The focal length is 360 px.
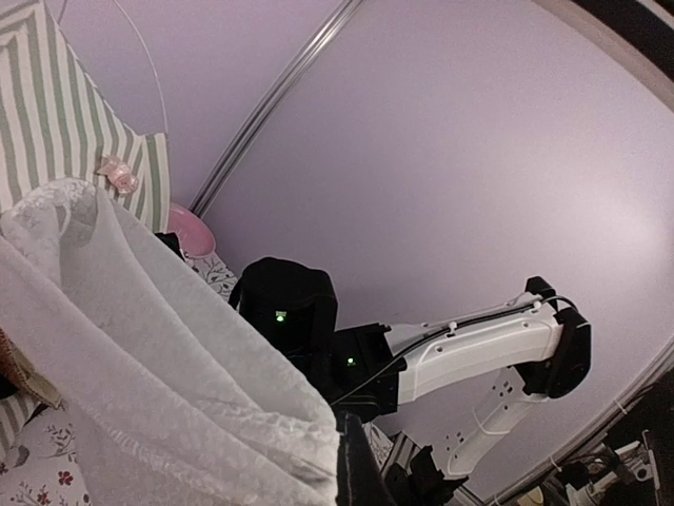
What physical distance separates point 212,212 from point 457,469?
790mm

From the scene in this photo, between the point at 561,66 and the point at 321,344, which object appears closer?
the point at 321,344

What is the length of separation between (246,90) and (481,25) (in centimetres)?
54.4

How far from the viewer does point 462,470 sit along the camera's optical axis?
41.7cm

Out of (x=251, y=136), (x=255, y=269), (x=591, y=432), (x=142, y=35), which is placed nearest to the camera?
(x=255, y=269)

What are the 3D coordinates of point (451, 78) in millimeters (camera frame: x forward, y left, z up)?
(666, -245, 354)

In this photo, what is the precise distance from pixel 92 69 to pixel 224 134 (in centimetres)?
38.6

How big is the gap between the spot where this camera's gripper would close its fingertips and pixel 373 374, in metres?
0.197

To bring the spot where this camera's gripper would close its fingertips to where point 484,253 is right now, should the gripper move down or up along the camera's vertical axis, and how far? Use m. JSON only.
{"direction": "up", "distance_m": 0.042}

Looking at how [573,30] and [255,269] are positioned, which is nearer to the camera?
[255,269]

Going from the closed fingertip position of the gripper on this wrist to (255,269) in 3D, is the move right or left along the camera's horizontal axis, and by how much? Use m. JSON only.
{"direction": "left", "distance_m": 0.058}

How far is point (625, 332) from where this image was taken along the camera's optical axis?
1.768 feet

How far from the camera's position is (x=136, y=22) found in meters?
0.431

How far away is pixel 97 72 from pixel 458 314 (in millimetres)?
781

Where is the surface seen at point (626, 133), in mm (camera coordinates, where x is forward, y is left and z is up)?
(532, -588, 231)

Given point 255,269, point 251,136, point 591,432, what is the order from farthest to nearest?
point 251,136 → point 591,432 → point 255,269

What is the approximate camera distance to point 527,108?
0.611m

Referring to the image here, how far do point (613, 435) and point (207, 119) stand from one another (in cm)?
110.3

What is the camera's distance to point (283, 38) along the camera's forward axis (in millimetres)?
699

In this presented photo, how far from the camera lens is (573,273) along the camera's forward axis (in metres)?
0.586

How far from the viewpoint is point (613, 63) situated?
528mm

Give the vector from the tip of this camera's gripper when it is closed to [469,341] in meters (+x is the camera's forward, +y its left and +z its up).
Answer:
(0.209, -0.122, -0.032)

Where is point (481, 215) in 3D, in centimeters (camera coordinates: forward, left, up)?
(65.4, -28.6, 6.3)

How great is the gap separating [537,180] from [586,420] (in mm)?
508

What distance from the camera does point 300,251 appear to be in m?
0.797

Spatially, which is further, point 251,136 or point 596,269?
point 251,136

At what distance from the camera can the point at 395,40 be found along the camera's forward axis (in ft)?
2.323
